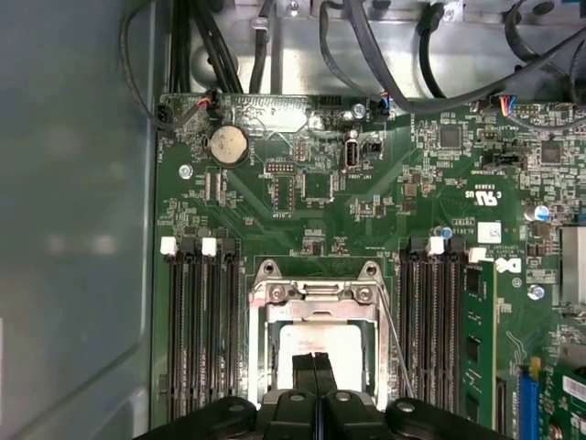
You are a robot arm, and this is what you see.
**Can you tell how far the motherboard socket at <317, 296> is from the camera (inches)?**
approx. 7.6 in

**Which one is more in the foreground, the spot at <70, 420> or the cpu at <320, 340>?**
the spot at <70, 420>

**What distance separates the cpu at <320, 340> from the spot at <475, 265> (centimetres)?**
approx. 8.7 cm

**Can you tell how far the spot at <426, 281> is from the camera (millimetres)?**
approx. 195 mm

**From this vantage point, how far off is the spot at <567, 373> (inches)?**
approx. 6.7 in

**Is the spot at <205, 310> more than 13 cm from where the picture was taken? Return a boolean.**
true

